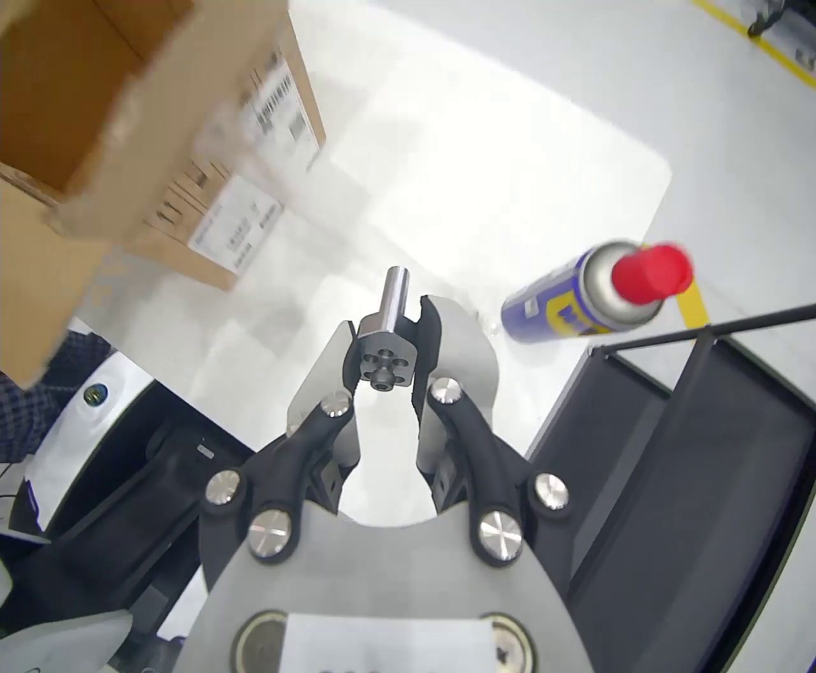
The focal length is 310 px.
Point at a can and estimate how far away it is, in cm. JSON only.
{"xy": [619, 283], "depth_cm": 19.1}
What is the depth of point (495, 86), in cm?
40.8
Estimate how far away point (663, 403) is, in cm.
82.3
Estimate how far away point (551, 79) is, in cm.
111.2
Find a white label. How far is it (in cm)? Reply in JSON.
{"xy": [319, 644], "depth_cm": 4.3}
